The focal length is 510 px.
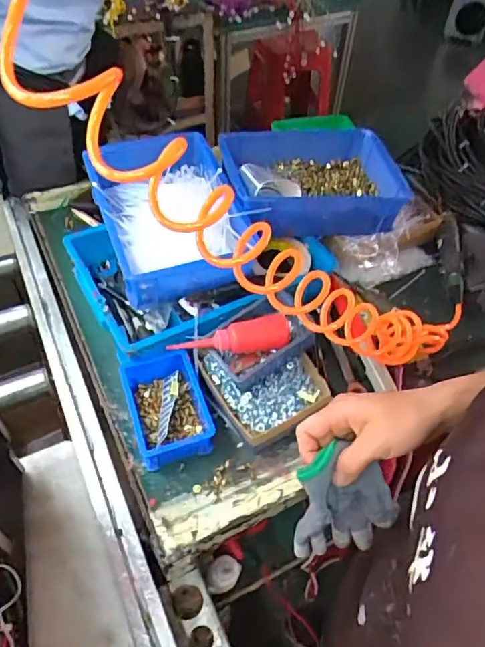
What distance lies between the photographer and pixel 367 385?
30.14 inches

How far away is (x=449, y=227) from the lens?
935mm

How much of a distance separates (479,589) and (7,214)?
3.535 feet

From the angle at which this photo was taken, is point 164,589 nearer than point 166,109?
Yes

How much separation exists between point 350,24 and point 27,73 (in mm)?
1286

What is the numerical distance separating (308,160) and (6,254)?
1.984 ft

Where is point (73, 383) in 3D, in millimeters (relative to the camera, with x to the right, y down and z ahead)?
(-263, 94, 790)

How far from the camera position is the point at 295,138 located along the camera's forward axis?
928 mm

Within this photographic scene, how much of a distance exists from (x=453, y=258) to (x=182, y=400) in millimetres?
531

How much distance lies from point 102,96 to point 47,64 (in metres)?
0.661

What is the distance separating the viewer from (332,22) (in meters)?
1.701

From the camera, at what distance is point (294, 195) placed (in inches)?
31.30

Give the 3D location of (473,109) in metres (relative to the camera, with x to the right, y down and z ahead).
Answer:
(0.513, -0.475, 1.125)

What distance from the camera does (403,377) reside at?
0.763m

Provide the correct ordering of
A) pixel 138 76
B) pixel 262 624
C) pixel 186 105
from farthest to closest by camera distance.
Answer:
pixel 138 76
pixel 186 105
pixel 262 624

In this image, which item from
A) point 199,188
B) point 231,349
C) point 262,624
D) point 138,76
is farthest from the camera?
point 138,76

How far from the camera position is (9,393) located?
0.786 m

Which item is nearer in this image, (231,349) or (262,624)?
(231,349)

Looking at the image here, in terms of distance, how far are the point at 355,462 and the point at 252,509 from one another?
0.261 meters

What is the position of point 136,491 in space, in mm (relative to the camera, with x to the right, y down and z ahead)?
(-136, 216, 652)

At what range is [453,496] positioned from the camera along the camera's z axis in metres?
0.265

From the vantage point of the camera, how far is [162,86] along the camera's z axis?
2.014 metres

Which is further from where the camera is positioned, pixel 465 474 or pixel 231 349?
pixel 231 349
